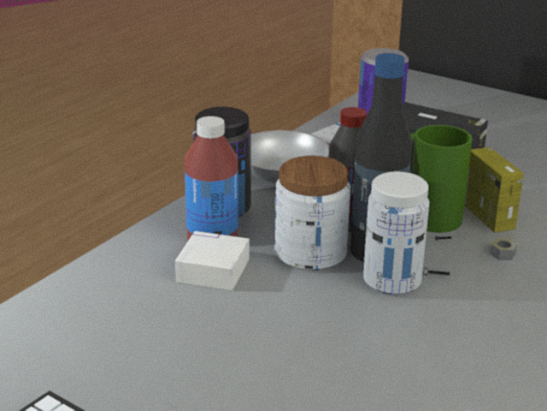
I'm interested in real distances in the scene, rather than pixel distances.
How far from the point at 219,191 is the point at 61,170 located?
79.68 inches

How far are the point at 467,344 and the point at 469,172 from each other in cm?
29.6

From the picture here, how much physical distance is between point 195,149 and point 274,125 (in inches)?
90.02

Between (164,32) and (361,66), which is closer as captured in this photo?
(361,66)

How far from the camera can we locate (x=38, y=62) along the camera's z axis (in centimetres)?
387.1

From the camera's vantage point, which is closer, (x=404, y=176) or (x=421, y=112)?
(x=404, y=176)

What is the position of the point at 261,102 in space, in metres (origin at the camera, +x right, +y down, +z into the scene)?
(-0.042, -0.375, 3.530)

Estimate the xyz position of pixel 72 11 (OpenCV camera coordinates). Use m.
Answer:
(-0.933, -0.898, 4.494)

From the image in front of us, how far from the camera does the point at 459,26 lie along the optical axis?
1.582 m

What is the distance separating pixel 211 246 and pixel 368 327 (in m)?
0.199

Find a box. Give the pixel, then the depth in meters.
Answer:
[493,189], 1.136 meters

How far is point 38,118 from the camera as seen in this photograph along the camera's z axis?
3370 millimetres

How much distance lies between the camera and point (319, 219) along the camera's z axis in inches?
40.68

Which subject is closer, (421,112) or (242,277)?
(242,277)

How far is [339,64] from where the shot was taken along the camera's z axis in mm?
3240

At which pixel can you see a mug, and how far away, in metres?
(443, 173), 1.112 metres

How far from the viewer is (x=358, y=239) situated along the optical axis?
1.080 meters

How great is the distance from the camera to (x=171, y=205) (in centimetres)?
119.9

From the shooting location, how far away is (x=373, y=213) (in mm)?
995
